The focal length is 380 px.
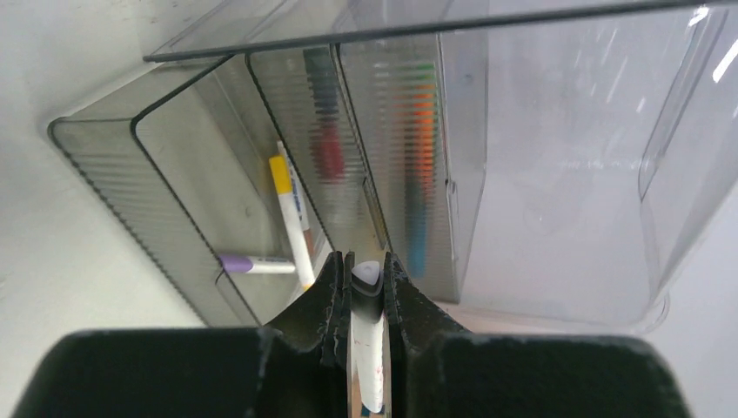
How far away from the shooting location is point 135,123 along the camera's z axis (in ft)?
0.478

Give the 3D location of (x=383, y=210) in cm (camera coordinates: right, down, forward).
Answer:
(0.6, -0.2, 25.9)

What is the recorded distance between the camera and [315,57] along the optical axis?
0.187 m

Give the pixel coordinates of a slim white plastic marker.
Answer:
(365, 357)

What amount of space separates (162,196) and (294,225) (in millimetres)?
160

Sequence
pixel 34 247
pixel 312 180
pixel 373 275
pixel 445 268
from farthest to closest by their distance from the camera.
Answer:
1. pixel 445 268
2. pixel 312 180
3. pixel 34 247
4. pixel 373 275

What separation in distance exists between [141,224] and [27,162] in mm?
51

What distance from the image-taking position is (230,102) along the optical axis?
0.845 ft

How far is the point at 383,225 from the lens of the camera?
0.272 meters

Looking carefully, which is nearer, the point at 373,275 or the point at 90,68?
the point at 373,275

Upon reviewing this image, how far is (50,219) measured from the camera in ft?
0.557

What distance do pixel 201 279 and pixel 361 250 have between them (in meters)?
0.130

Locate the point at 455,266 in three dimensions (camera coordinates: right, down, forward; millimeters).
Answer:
(62, 41, 286)

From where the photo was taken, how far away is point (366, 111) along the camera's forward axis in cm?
20.3

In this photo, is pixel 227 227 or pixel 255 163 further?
pixel 255 163

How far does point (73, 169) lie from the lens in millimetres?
176

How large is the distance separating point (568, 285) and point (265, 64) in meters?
0.260

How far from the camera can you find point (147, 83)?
182 mm

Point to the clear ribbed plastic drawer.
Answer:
(113, 186)
